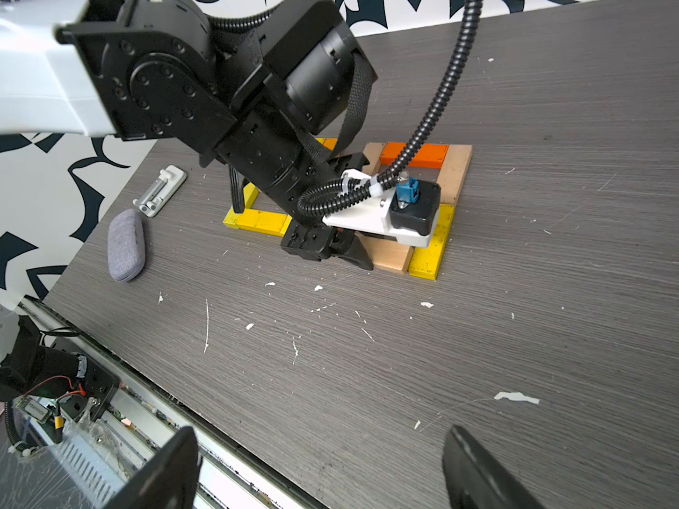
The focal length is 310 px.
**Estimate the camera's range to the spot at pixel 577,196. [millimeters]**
341 millimeters

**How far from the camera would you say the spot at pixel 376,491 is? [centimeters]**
28.4 centimeters

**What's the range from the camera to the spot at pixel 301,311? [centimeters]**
40.2 centimeters

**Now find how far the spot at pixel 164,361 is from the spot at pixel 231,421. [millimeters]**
158 millimeters

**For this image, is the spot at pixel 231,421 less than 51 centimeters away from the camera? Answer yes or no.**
Yes

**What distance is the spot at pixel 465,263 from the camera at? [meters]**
0.351 meters

